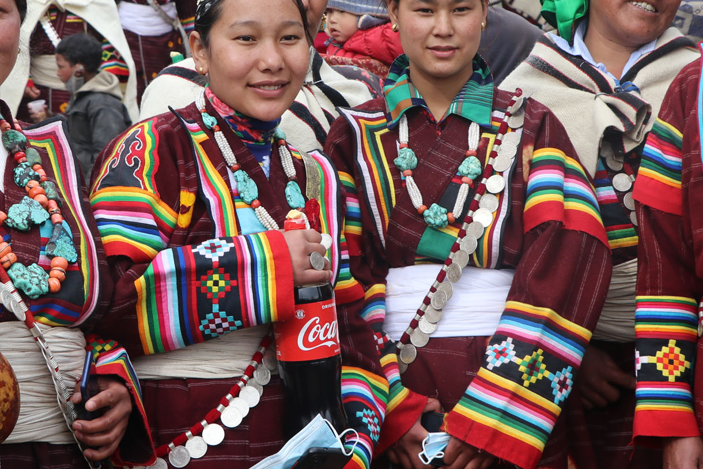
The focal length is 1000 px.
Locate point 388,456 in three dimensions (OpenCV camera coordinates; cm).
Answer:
(9, 53, 246)

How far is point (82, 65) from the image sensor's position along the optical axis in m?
6.93

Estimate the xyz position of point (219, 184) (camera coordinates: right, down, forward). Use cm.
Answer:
(-31, -12, 235)

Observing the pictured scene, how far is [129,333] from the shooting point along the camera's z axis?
2.23 meters

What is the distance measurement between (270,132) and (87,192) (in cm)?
48

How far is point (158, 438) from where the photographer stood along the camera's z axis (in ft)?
7.53

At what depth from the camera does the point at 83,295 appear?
2152mm

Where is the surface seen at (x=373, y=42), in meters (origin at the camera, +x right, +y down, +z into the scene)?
(0.09, -0.76, 3.95)

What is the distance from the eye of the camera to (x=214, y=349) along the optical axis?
232 centimetres

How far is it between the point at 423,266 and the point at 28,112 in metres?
5.01

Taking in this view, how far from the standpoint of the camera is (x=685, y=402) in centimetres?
243

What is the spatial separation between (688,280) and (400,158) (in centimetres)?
78

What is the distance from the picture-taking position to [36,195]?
7.20 feet

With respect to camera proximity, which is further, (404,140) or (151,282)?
(404,140)

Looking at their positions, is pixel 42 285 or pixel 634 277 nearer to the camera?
pixel 42 285

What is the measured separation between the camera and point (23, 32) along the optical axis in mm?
7340

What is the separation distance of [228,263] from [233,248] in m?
0.04

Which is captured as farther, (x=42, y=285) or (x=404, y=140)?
(x=404, y=140)

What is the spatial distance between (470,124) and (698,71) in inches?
23.4

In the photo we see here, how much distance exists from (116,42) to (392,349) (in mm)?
5525

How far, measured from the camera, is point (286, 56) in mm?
2391
